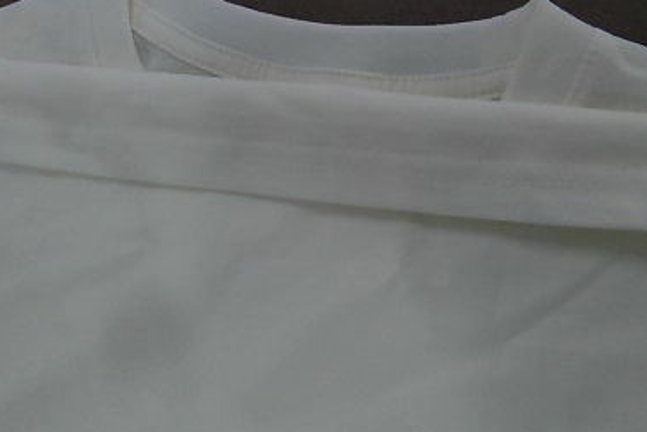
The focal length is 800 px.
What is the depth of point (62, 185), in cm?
33.6
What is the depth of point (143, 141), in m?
0.316
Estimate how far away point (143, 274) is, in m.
0.315
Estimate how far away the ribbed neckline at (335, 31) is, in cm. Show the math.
True size ≈ 19.2 cm
Edges: (94, 7), (583, 56)
Size in the image = √((583 - 94)² + (56 - 7)²) = 491 px
Distance from the camera = focal length · true size / size in the image = 800 · 19.2 / 491 = 31.3 cm
